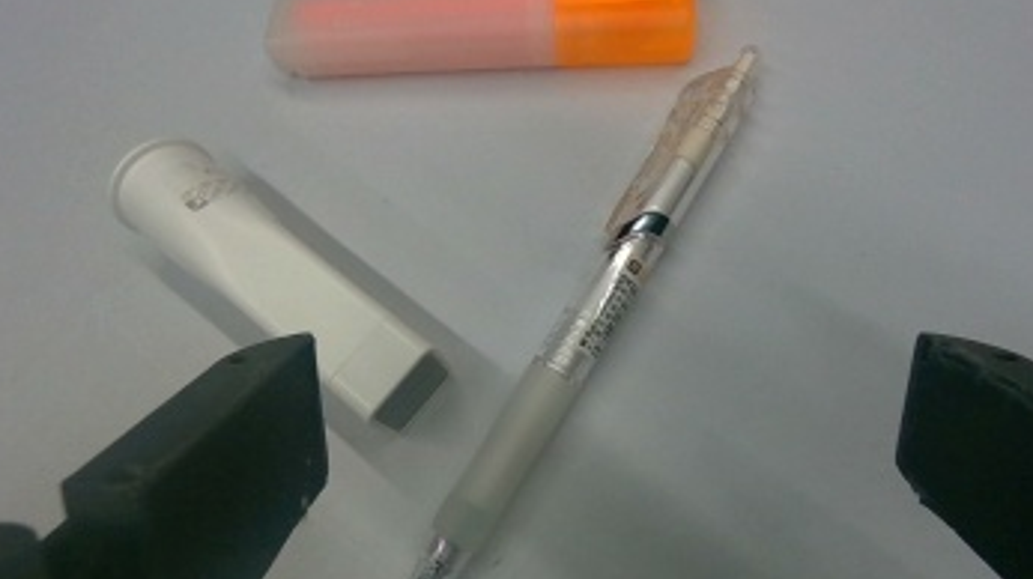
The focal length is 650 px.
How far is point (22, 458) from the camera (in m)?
0.155
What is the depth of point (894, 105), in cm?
15.7
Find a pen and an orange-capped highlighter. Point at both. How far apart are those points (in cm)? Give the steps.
Pen: at (703, 120), depth ~ 15.8 cm
Orange-capped highlighter: at (565, 16), depth ~ 16.2 cm
Offset across the image ~ 4.3 cm
Depth offset = 16.2 - 15.8 = 0.4 cm
Straight-line distance = sqrt(offset across the image**2 + depth offset**2) = sqrt(4.3**2 + 0.4**2) = 4.3 cm
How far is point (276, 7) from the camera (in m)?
0.178
